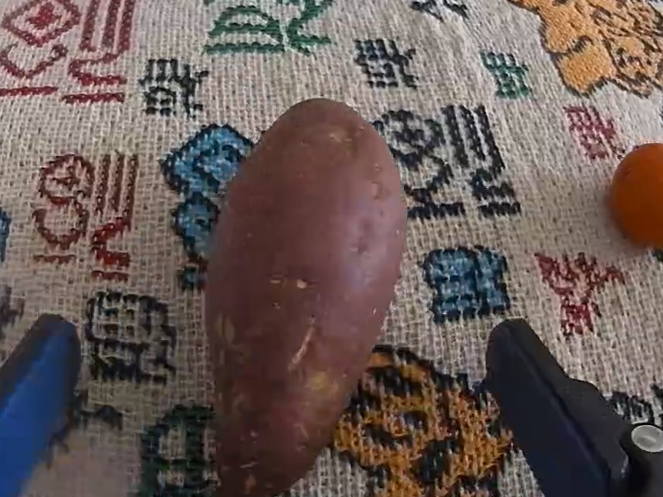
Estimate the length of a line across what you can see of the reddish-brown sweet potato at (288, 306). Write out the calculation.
True size ≈ 3.4 cm
Opposite edges: (205, 280), (381, 335)
Apparent size = √((381 - 205)² + (335 - 280)²) = 184 px
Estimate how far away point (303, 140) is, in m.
0.11
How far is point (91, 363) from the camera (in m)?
0.12
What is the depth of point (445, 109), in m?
0.17
